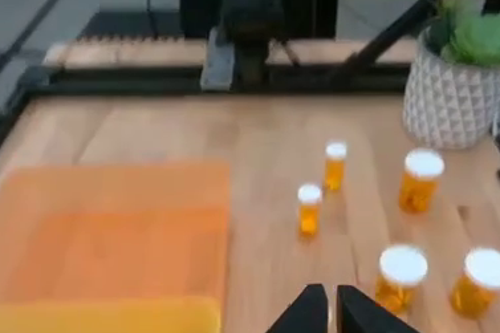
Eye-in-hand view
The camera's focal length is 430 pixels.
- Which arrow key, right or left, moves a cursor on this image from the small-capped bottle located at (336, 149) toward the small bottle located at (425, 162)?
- right
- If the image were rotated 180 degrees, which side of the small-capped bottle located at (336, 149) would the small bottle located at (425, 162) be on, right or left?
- left
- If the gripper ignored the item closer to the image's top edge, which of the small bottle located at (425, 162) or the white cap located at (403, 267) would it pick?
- the white cap
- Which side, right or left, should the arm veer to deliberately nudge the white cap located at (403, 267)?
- right
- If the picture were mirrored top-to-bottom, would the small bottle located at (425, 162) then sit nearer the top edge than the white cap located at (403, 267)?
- no
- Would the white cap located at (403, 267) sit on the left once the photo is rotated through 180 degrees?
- yes
